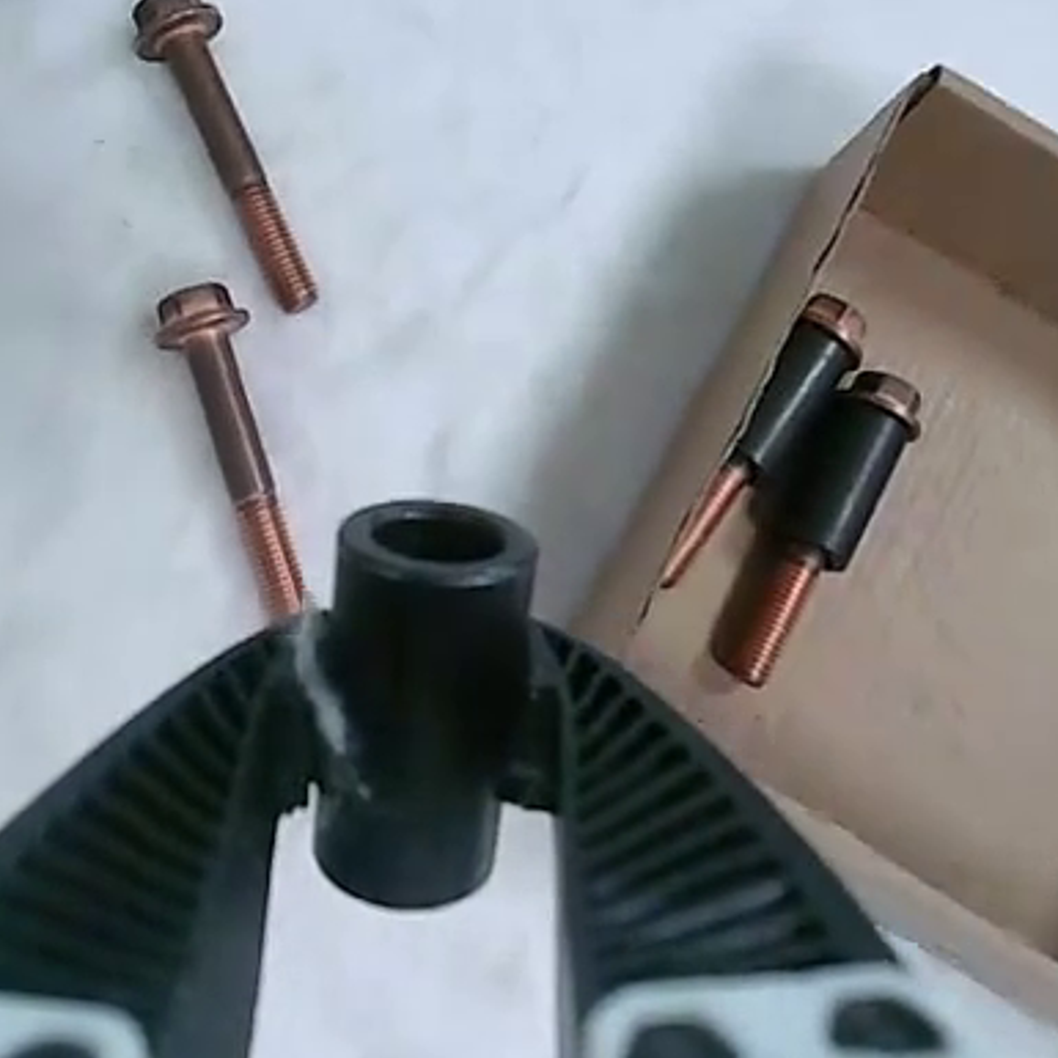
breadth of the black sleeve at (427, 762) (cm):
2.2
